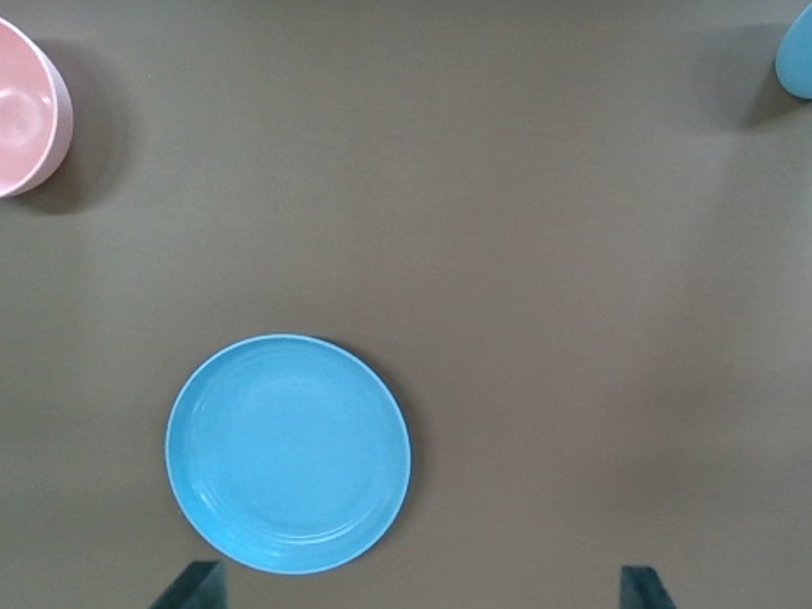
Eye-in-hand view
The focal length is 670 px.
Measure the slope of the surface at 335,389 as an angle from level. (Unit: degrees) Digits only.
6
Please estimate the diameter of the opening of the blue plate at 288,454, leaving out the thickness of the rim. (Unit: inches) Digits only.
7.4
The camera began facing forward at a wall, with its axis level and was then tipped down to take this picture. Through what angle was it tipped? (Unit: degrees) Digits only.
82
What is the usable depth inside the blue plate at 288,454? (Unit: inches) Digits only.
0.6
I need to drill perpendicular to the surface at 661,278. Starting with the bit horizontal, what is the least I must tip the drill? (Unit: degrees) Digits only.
90
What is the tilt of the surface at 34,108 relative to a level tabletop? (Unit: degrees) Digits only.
7
